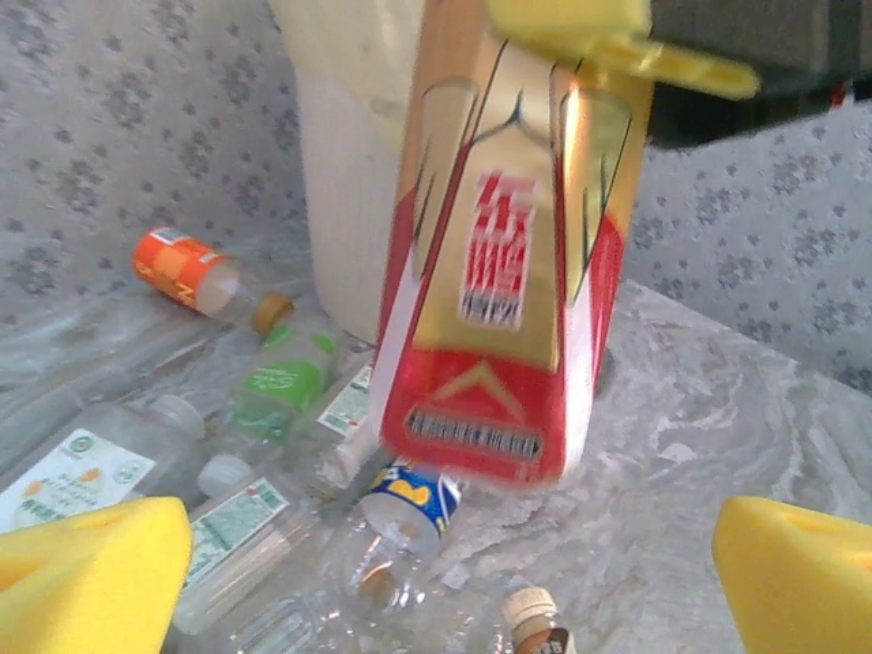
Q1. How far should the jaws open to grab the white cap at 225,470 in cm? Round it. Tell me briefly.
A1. About 3 cm, judging by the image.

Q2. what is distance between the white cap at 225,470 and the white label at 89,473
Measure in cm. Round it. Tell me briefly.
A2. It comes to 8 cm.

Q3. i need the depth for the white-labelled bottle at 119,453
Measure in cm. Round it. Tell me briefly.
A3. 33 cm.

